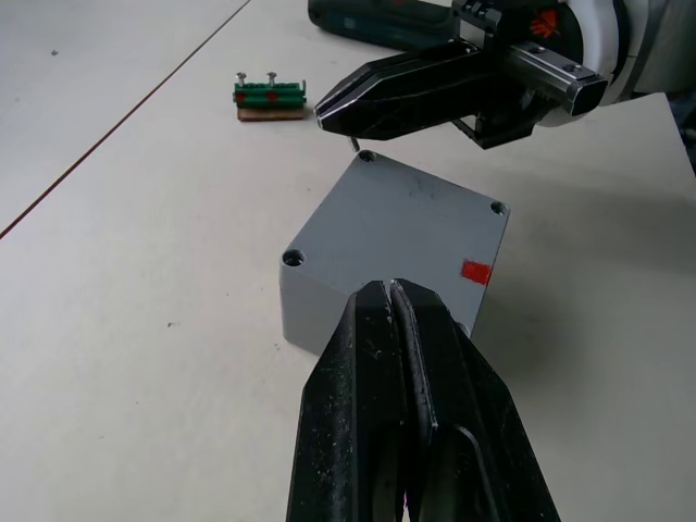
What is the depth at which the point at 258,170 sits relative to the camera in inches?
10.17

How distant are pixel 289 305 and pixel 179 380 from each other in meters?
0.06

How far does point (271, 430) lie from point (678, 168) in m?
0.33

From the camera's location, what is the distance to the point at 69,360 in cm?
17.7

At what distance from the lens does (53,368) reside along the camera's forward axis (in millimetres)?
175

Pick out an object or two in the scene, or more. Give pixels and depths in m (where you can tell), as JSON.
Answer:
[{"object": "lid", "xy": [398, 235], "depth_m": 0.157}, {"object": "small metal screw", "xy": [353, 139]}]

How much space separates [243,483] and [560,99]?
0.18m

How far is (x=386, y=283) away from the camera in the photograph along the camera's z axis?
0.14 metres

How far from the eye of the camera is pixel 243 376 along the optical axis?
0.18m

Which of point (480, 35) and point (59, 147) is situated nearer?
point (480, 35)

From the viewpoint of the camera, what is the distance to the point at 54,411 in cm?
16.5

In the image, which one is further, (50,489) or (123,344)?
(123,344)

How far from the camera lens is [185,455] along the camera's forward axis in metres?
0.16

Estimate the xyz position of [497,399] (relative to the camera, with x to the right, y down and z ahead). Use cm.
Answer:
(2.2, 2.1, 6.4)

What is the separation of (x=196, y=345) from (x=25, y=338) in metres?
0.07

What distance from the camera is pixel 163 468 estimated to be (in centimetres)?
15.7

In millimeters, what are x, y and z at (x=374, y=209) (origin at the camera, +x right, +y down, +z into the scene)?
(10, -19, 162)
